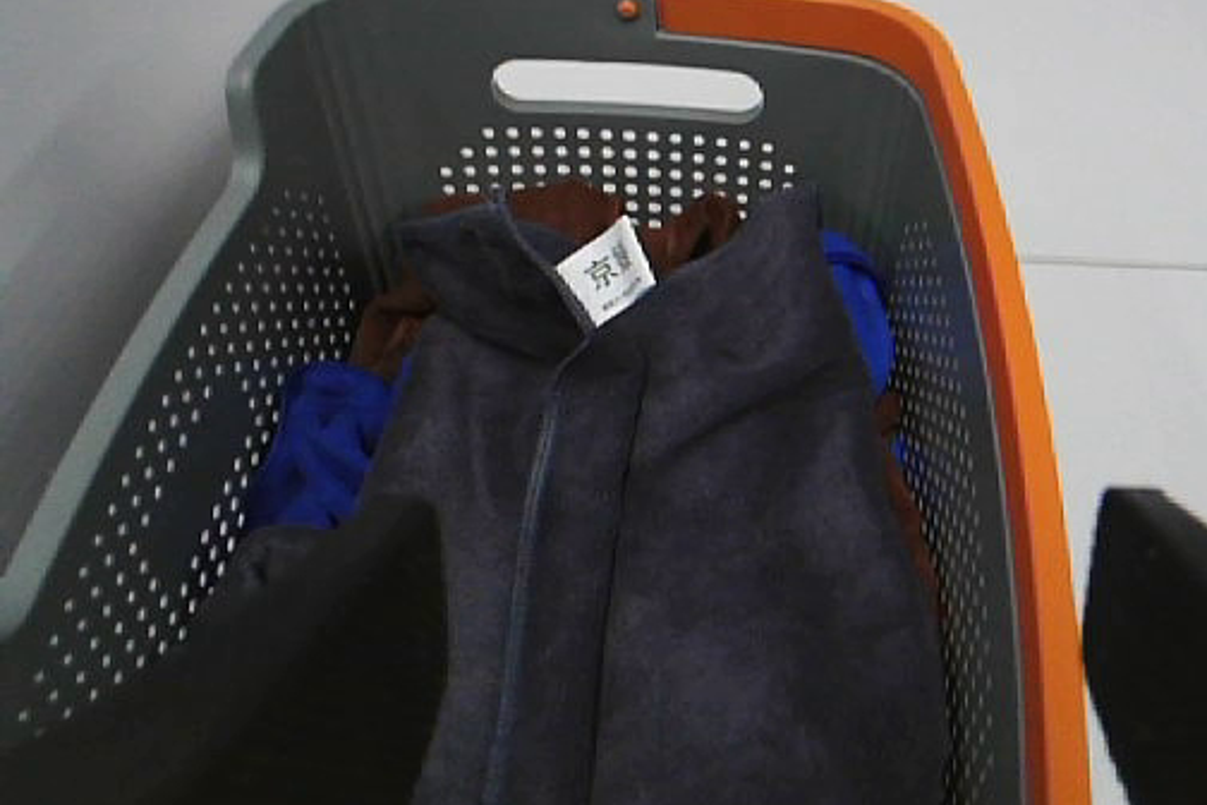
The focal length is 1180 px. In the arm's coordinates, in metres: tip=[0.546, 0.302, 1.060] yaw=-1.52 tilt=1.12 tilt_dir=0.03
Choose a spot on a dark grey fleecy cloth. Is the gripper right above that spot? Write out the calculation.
Dark grey fleecy cloth: pixel (695, 559)
Where the gripper would land: below the image
Offset right in the image ≈ -0.002 m
Offset up in the image ≈ 0.155 m
Image right, in the arm's axes = (cos(yaw), sin(yaw)) = (cos(-1.52), sin(-1.52)) = (0.051, -0.999)
Image up, in the arm's axes = (-sin(yaw), cos(yaw)) = (0.999, 0.051)
Move = offset right · image right + offset up · image up = -0.002 · (0.051, -0.999) + 0.155 · (0.999, 0.051) = (0.155, 0.010) m
Target = tip + move = (0.546, 0.302) + (0.155, 0.010) = (0.701, 0.312) m
Length of the move = √(0.155² + 0.010²) = 0.155 m
Lined up (within 0.02 m)? 0.155 ≥ 0.02, so no
